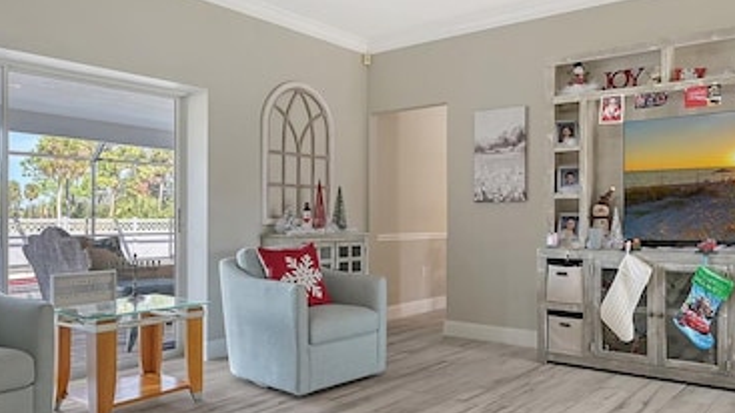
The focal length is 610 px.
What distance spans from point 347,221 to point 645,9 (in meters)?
2.99

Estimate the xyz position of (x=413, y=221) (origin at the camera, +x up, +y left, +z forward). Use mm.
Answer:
(-166, -505, 6557)

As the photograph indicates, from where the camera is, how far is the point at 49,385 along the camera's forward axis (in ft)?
9.06

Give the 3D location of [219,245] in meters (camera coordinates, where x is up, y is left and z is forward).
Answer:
(-0.30, 1.12, 4.67)

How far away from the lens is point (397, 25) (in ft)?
17.9

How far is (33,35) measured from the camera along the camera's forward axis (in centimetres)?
368

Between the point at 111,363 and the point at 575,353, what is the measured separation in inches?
118

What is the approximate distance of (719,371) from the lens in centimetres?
366

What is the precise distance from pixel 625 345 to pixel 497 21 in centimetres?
277

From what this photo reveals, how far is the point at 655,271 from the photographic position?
391cm

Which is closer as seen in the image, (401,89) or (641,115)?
(641,115)

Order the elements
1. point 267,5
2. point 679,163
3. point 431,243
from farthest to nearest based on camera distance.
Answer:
point 431,243 > point 267,5 > point 679,163

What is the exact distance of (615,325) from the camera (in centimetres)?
399

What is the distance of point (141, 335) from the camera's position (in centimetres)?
369

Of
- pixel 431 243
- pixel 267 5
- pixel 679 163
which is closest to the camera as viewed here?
pixel 679 163

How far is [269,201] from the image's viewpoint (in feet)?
16.6

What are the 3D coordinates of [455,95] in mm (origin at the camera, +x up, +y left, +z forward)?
(978, -784, 5371)

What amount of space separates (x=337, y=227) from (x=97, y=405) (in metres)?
2.72

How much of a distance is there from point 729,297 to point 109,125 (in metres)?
4.24

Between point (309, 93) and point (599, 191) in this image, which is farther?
point (309, 93)

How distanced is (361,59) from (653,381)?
3.82 metres

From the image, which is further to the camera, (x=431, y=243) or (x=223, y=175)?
(x=431, y=243)

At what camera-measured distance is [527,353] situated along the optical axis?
4.62m
